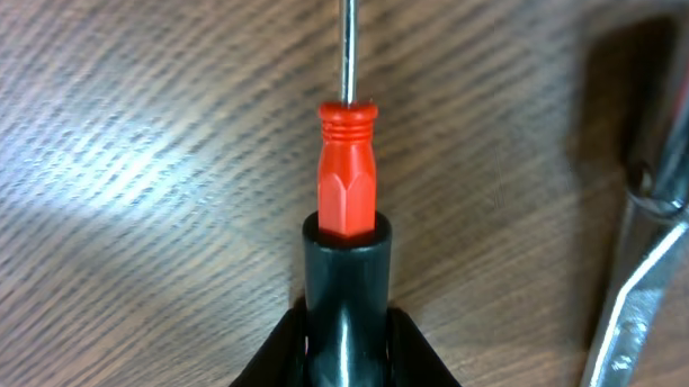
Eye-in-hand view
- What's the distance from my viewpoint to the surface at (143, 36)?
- 7 cm
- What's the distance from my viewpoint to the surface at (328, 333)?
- 8 cm
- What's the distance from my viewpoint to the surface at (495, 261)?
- 9 cm
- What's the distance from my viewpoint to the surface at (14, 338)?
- 10 cm
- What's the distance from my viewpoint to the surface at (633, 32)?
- 6 cm
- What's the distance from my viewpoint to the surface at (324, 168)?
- 7 cm
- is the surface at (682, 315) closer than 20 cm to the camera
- yes
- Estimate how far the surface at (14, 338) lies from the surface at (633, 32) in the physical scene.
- 17 cm
